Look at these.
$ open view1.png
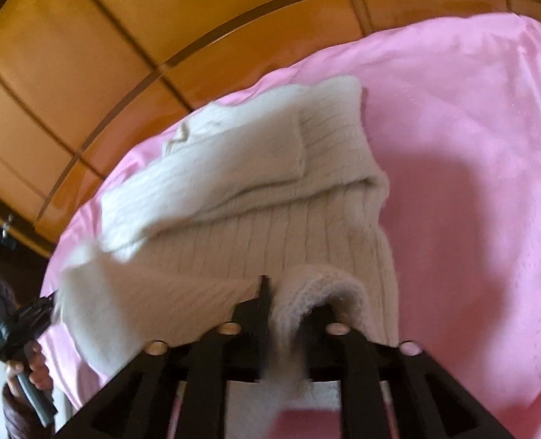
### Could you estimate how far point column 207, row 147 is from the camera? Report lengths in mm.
277

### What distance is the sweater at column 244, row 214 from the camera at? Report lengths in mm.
220

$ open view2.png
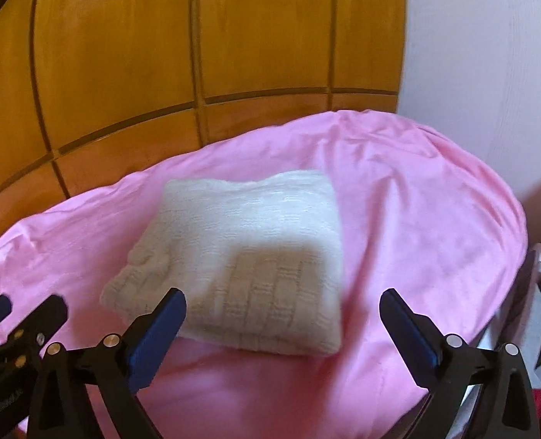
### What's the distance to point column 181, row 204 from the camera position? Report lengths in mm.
251

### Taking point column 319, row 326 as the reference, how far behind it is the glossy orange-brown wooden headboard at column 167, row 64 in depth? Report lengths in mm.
238

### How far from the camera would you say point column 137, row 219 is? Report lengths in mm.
316

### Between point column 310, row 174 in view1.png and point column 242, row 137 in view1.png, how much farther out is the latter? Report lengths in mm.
57

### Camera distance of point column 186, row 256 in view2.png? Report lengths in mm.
199

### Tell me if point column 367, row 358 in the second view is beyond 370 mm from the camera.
no

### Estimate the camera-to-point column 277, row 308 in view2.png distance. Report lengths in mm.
161

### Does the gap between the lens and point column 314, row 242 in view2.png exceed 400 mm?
no

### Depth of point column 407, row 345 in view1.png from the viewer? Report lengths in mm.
63

